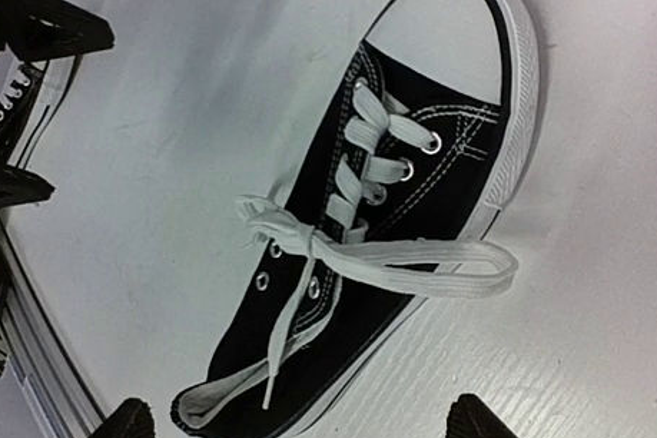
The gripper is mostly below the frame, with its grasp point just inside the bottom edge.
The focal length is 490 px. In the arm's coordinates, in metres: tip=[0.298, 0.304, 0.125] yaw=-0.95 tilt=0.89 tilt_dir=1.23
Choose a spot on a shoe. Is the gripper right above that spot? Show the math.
Shoe: at (418, 153)
Where the gripper would land: (479, 342)
Offset right in the image ≈ -0.012 m
Offset up in the image ≈ 0.079 m
Image right, in the arm's axes = (cos(yaw), sin(yaw)) = (cos(-0.95), sin(-0.95)) = (0.582, -0.813)
Image up, in the arm's axes = (-sin(yaw), cos(yaw)) = (0.813, 0.582)
Move = offset right × image right + offset up × image up = -0.012 × (0.582, -0.813) + 0.079 × (0.813, 0.582) = (0.057, 0.056) m
Goal = tip + move = (0.298, 0.304) + (0.057, 0.056) = (0.355, 0.360) m
Distance to move = √(0.057² + 0.056²) = 0.080 m
Lined up (within 0.02 m)? 0.080 ≥ 0.02, so no
